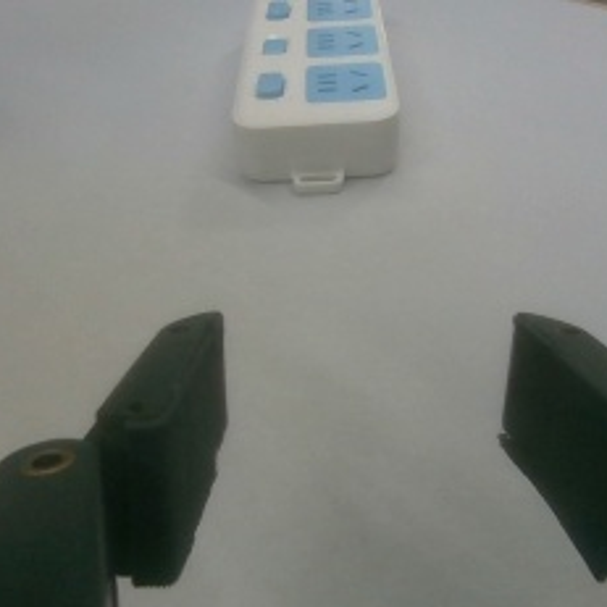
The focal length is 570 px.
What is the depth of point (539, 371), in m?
0.088
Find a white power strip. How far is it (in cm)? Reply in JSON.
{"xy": [316, 106], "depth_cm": 23.9}
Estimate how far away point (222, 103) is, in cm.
30.0
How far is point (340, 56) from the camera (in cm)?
26.7
